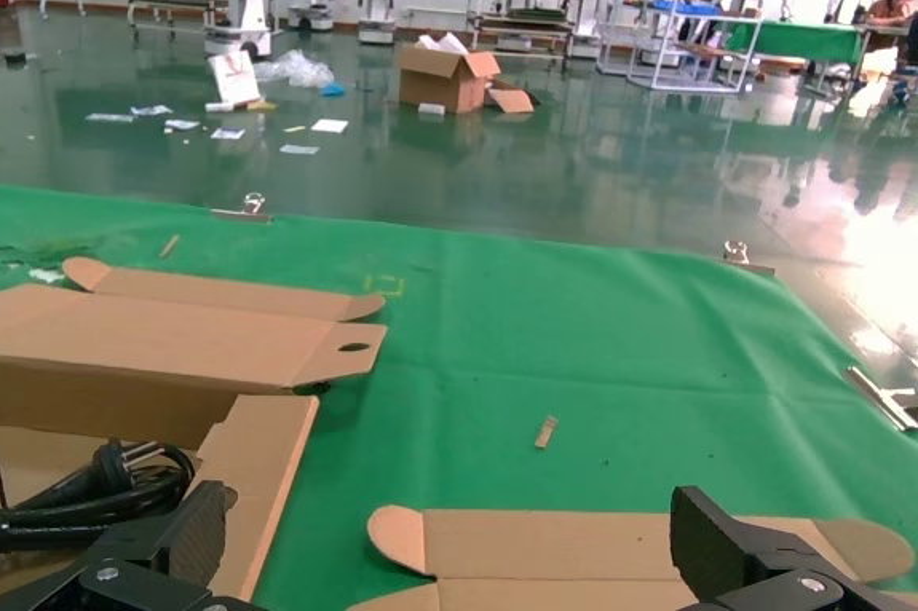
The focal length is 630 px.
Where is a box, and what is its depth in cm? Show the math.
Location: (441, 77)
Edges: (402, 75), (484, 84)
Size in pixels = √((484 - 402)² + (84 - 75)²) = 82 px
Actual size ≈ 56.4 cm
Depth = focal length · actual size / size in pixels = 630 · 56.4 / 82 = 433.3 cm
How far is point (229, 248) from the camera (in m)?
0.683
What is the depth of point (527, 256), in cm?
71.8
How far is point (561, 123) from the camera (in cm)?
420.7
